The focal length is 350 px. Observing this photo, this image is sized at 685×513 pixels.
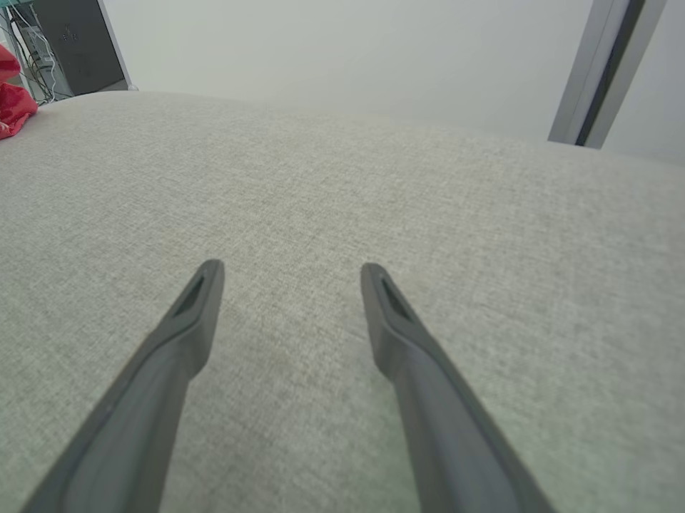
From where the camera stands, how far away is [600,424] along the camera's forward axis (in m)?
0.095

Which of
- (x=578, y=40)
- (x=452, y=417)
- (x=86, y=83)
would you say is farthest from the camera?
(x=86, y=83)

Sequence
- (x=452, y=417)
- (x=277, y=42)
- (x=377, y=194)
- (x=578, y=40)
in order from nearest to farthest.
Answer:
(x=452, y=417)
(x=377, y=194)
(x=578, y=40)
(x=277, y=42)

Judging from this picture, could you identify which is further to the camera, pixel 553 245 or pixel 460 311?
pixel 553 245

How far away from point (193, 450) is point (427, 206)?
138mm

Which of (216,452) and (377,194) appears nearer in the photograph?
(216,452)

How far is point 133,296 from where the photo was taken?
12.6cm

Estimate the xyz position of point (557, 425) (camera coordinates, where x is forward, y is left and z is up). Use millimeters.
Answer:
(94, -54, -43)

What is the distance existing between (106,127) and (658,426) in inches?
14.94

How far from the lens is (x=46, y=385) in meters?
0.098

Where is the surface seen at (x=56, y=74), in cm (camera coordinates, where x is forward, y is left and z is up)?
(158.9, 148.7, 95.7)

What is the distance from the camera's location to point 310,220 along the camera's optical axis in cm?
16.3

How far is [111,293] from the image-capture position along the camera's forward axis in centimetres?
12.7

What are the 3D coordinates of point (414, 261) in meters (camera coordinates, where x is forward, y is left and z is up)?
(0.141, -0.028, -0.002)

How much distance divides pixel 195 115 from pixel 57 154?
121 mm

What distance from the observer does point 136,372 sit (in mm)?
65

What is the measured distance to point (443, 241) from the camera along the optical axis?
0.494ft

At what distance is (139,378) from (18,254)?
0.144 meters

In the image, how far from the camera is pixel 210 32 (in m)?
0.665

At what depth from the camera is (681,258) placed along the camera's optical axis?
0.474 feet

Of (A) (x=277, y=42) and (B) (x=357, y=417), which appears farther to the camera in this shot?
(A) (x=277, y=42)

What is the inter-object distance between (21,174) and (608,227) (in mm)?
345

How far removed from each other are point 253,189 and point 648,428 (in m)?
0.175
